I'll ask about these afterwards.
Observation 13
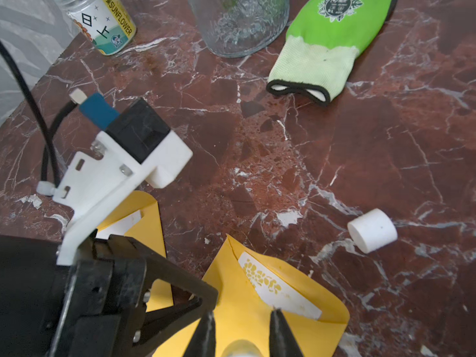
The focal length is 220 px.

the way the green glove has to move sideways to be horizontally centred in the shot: left.
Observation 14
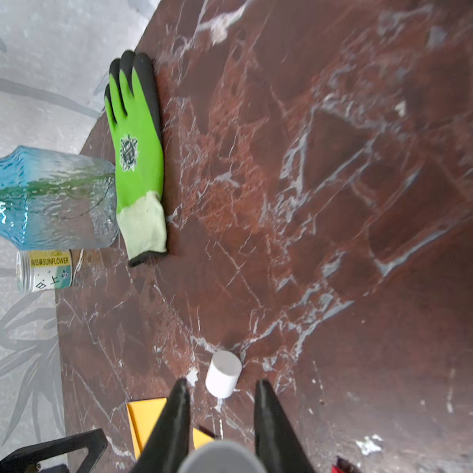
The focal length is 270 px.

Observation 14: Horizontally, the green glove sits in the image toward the left.
